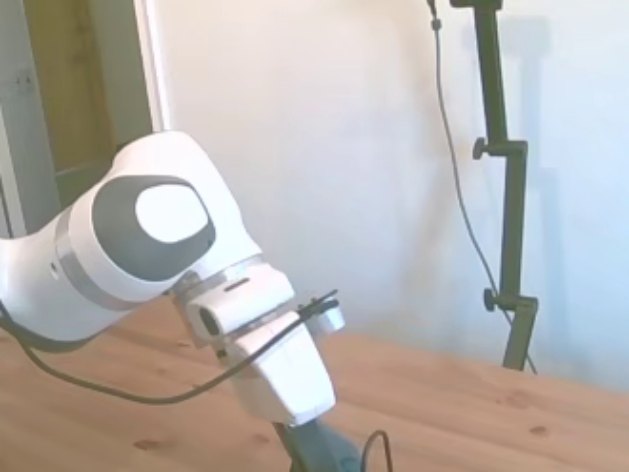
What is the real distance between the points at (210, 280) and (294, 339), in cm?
9.2
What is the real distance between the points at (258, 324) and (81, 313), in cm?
13.3
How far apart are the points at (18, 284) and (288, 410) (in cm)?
22.7
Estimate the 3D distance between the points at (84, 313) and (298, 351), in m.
0.16
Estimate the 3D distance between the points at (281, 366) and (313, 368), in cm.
2.3
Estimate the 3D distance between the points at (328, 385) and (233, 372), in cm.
17.7
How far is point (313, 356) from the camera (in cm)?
52.6
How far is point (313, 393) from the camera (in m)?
0.52
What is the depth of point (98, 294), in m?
0.54
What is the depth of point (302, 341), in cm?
53.0
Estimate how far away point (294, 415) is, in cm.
51.9
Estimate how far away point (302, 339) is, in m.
0.53
